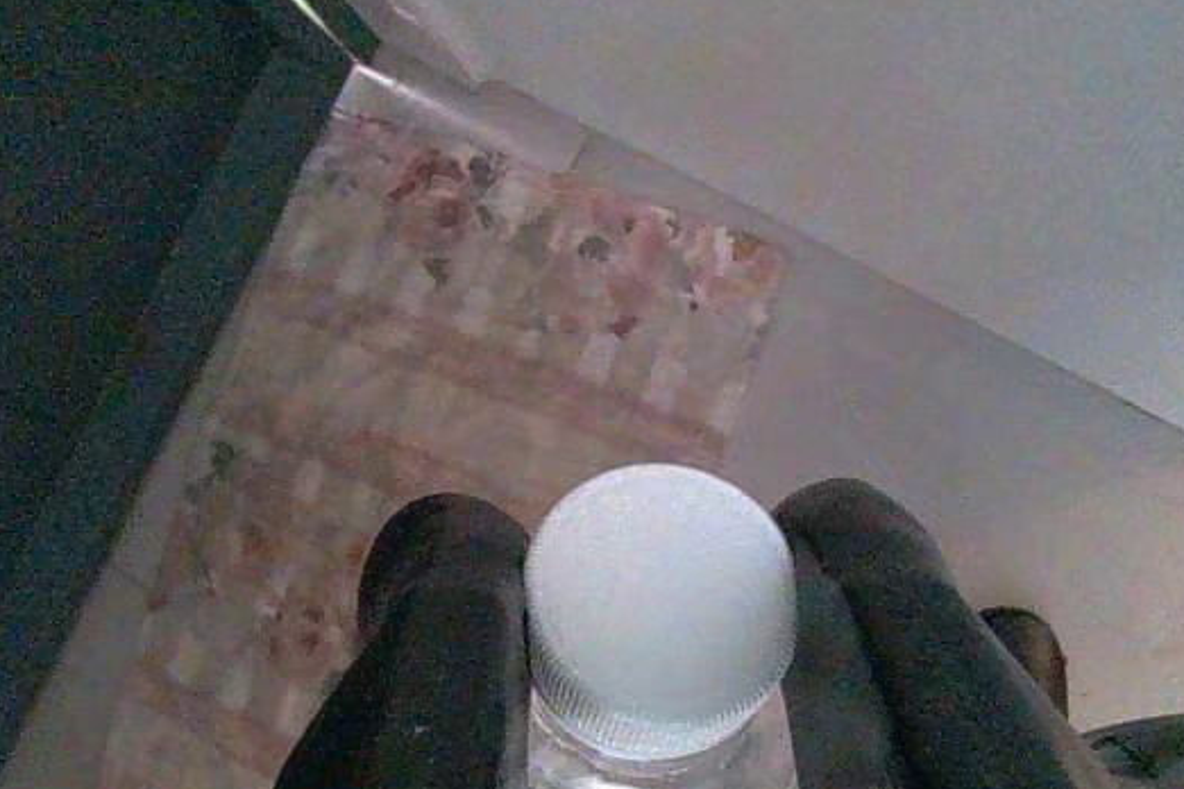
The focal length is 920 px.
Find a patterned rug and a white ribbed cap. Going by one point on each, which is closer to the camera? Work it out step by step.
Patterned rug: at (479, 325), depth ≈ 71.2 cm
White ribbed cap: at (656, 574), depth ≈ 8.9 cm
Compare the depths: 8.9 < 71.2
Closer: white ribbed cap
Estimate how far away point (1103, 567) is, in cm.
60.9
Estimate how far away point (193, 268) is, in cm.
73.2
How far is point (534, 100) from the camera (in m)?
0.704
